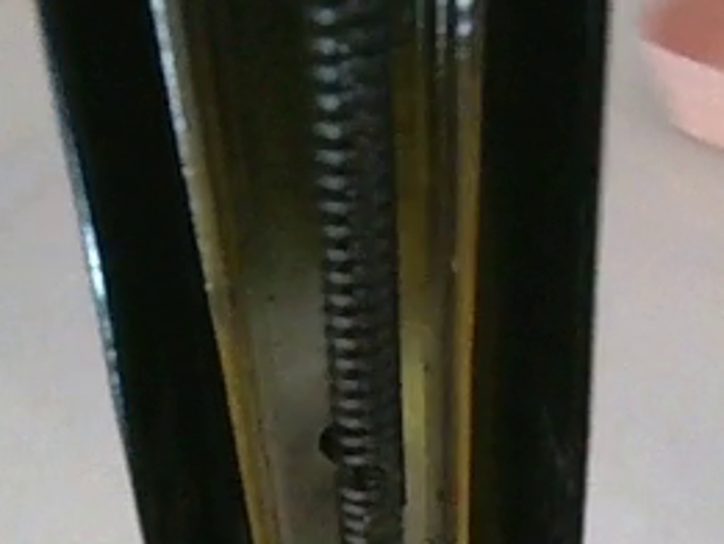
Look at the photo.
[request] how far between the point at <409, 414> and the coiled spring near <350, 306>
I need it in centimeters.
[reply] 1.1 centimeters
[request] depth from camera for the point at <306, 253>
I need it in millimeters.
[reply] 63 millimeters
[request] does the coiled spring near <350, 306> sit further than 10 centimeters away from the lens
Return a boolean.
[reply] false
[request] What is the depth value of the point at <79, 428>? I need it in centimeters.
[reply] 41.3 centimeters
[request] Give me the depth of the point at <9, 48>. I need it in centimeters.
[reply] 62.7 centimeters
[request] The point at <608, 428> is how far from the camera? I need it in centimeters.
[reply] 33.2 centimeters
